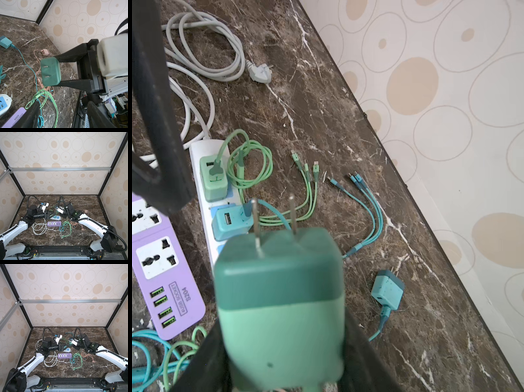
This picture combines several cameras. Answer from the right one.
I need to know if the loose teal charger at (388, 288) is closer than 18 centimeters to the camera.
No.

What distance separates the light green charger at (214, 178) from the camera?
22.9 centimeters.

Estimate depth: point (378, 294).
37.4 centimeters.

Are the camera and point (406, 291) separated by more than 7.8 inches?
Yes.

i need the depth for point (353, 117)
52.6 centimeters.

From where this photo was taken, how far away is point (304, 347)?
7.1 centimeters.

